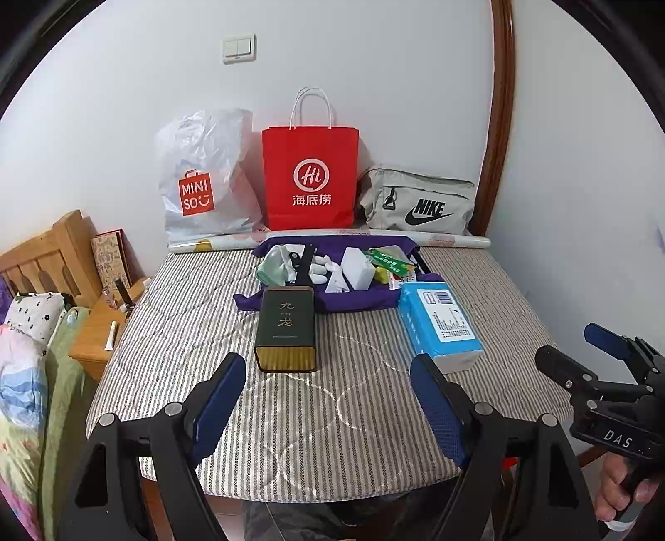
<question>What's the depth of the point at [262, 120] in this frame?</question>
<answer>21.9 in</answer>
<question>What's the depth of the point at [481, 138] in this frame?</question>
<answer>25.0 in</answer>
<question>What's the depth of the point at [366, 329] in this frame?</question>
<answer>16.6 in</answer>
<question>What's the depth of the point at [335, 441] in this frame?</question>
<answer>10.8 in</answer>
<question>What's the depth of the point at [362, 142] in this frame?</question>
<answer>25.0 in</answer>
